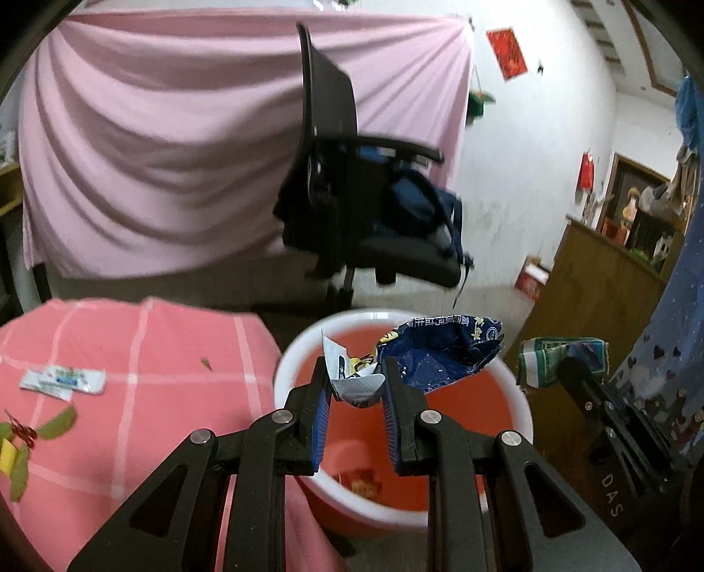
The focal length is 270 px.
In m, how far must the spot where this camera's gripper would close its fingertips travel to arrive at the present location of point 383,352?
0.02

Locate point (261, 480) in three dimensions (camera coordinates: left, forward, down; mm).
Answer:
(21, 49, 42)

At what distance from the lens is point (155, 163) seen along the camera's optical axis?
58.5cm

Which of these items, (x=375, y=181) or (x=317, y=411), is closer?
(x=317, y=411)

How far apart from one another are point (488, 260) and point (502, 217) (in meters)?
0.32

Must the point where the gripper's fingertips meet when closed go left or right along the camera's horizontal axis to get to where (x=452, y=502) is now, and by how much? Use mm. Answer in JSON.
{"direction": "right", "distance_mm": 22}

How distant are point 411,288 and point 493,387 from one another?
1212mm

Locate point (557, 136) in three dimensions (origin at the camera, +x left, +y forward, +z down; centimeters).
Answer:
(-154.7, 132.0, -121.8)

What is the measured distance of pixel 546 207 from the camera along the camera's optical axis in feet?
5.47

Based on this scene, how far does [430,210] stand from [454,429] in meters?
0.59

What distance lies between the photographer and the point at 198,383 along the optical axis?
0.18m

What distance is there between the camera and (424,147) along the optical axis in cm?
36.5

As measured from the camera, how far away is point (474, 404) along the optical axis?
30.6 cm

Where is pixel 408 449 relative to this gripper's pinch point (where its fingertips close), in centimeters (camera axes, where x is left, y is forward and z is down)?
(-1.6, -6.6, 0.7)

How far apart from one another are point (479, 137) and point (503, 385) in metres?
1.32

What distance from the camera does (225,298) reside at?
1.01 m

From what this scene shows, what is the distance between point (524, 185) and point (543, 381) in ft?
6.03

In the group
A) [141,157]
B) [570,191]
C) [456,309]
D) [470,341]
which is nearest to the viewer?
[470,341]

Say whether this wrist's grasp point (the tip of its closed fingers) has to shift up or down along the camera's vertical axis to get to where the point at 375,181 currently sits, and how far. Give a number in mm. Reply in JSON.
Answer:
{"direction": "up", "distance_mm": 229}

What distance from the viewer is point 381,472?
39.3cm

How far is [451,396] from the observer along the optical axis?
13.46 inches

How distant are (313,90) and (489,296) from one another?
5.564 feet

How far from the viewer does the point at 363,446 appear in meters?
0.45

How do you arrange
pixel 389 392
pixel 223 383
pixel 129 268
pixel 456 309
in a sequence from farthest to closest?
pixel 456 309
pixel 129 268
pixel 223 383
pixel 389 392

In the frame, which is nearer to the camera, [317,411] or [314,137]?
[317,411]

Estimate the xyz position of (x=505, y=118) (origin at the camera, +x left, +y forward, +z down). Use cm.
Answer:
(-85.5, 108.3, -99.8)

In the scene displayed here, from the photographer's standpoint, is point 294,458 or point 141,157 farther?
point 141,157
